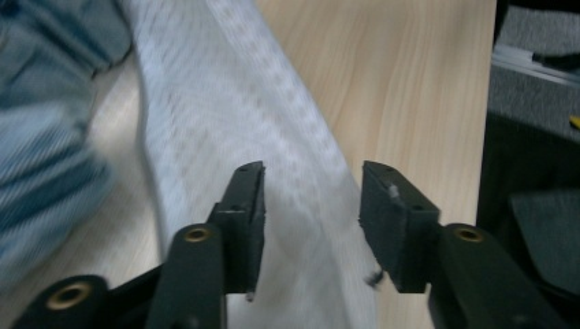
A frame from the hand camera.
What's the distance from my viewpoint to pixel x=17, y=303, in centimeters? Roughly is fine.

10 centimeters.

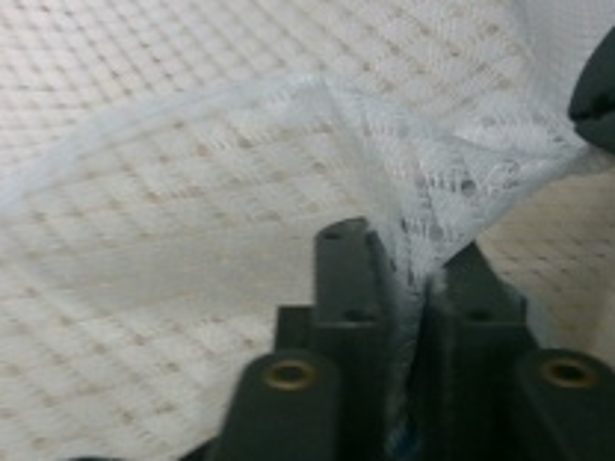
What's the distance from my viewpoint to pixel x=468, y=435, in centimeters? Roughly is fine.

7 centimeters.

